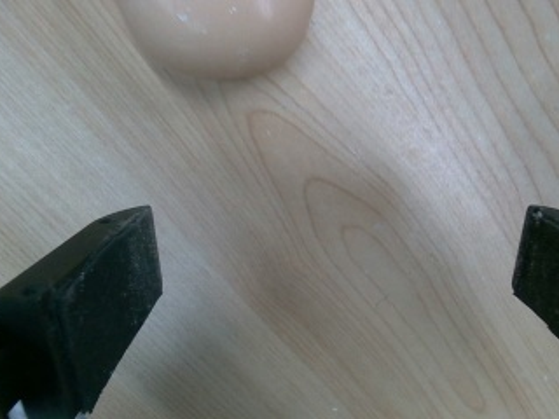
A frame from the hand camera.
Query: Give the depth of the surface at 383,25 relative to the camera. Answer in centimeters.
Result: 11.9
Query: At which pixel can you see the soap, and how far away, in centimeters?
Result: 217,34, 10.4 cm
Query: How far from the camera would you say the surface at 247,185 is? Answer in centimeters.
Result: 13.3
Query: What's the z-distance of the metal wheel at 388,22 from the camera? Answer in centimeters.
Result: Not in frame
